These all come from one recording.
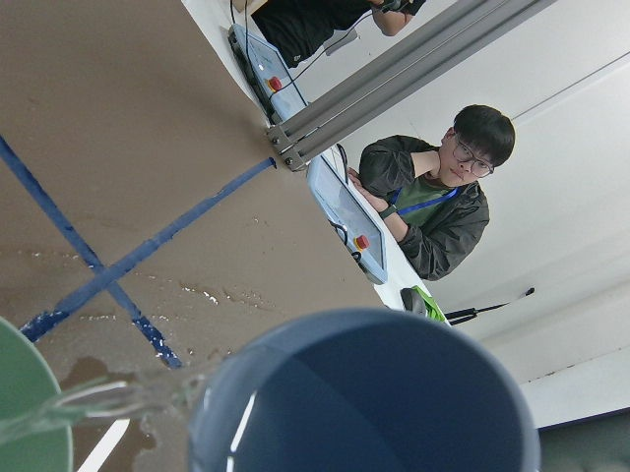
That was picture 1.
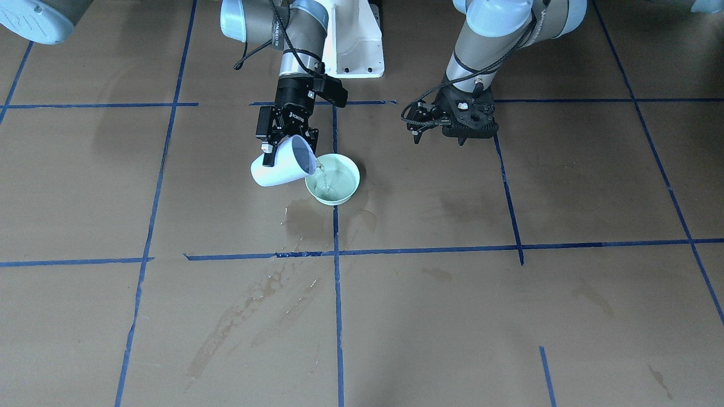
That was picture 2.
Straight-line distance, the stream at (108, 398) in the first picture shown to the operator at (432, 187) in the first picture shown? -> 1330 millimetres.
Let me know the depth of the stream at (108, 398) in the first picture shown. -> 247 millimetres.
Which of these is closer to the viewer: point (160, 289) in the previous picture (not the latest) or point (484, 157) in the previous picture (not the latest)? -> Point (160, 289) in the previous picture (not the latest).
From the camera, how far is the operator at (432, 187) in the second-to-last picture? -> 1461 millimetres.
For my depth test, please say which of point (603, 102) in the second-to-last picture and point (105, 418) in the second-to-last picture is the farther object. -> Point (603, 102) in the second-to-last picture.
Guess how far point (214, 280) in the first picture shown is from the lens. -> 376 millimetres.
